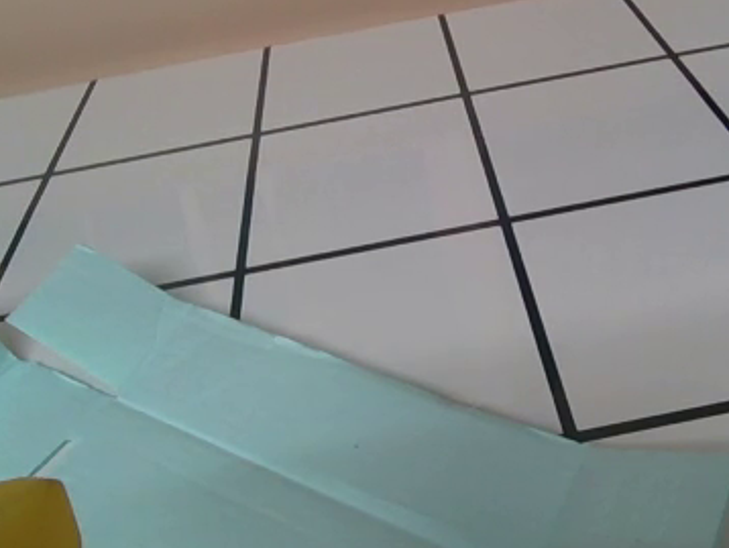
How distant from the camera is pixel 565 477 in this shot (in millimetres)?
210

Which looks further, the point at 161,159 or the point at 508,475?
the point at 161,159

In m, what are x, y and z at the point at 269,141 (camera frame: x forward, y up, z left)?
(0.374, 0.061, 0.043)

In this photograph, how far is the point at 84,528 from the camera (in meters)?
0.233

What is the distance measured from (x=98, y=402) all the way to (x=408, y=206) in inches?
5.10

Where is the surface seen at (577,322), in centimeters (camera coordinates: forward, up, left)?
(25.0, -1.5, -6.7)

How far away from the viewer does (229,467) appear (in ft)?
0.780

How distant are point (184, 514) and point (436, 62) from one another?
0.260m

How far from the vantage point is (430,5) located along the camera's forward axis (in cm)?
46.8

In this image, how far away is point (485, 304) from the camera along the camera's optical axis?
26.5 cm

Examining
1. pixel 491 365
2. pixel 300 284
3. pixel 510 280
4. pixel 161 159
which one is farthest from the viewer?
pixel 161 159

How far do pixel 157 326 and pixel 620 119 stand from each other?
20.2 centimetres

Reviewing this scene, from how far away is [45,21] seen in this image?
0.474 m

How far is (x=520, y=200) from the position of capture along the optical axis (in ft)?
0.994

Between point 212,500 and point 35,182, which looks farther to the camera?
point 35,182

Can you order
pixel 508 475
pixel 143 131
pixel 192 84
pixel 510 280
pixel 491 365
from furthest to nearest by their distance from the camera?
pixel 192 84 > pixel 143 131 > pixel 510 280 > pixel 491 365 > pixel 508 475

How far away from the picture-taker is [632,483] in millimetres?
204

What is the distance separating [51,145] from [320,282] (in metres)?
0.197

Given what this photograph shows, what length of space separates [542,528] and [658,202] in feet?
0.452

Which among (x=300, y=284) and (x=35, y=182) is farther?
(x=35, y=182)

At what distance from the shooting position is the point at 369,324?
26.9cm

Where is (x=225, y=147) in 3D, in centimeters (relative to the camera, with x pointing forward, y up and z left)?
(37.7, 5.9, 6.4)

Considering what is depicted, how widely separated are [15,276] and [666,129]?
269 millimetres
